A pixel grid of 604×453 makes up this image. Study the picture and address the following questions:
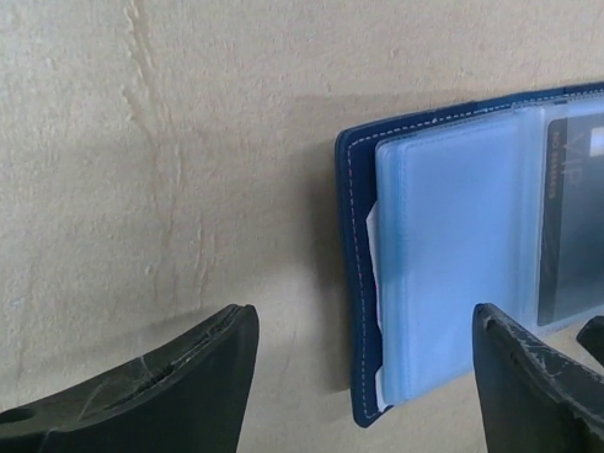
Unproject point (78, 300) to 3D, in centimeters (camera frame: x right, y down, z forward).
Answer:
(-6.0, 2.0, 15.5)

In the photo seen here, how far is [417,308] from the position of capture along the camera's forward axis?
171mm

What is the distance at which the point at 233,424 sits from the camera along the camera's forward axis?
12.9cm

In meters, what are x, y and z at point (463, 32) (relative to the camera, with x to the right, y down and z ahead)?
(0.053, -0.064, 0.167)

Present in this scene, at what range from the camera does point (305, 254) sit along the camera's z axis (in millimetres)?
173

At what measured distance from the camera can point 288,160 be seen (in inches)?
6.37

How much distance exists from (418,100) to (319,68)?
0.04 m

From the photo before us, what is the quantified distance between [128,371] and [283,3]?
0.336 feet

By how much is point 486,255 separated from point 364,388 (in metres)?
0.06

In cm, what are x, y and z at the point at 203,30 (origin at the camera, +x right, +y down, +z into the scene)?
(-2.5, -5.1, 14.4)

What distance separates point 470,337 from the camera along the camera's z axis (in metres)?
0.19

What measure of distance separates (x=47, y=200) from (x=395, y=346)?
10.8 centimetres

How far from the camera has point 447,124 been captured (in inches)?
6.26

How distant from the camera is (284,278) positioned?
173 millimetres

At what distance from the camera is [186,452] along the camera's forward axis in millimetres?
101

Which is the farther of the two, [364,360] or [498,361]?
[364,360]

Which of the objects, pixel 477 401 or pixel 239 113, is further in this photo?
pixel 477 401

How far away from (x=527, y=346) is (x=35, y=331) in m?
0.13

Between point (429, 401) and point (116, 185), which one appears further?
point (429, 401)

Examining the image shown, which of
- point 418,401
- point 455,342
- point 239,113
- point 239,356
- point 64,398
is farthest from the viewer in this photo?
point 418,401

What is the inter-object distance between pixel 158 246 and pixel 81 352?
0.120 ft

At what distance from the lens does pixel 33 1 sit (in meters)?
0.13

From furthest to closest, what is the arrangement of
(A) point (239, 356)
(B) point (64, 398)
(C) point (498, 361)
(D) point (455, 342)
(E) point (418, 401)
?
(E) point (418, 401)
(D) point (455, 342)
(A) point (239, 356)
(C) point (498, 361)
(B) point (64, 398)
